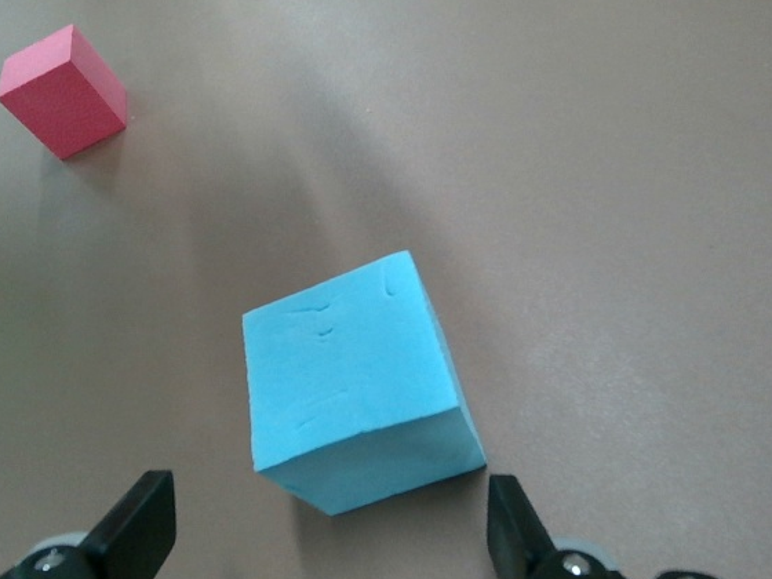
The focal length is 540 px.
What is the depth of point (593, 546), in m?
0.17
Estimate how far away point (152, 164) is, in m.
0.37
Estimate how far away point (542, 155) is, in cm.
26.8
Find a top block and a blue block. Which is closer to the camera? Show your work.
Top block: at (57, 86), depth ~ 37.7 cm
Blue block: at (360, 414), depth ~ 15.8 cm
Compare the depths: 15.8 < 37.7
Answer: blue block
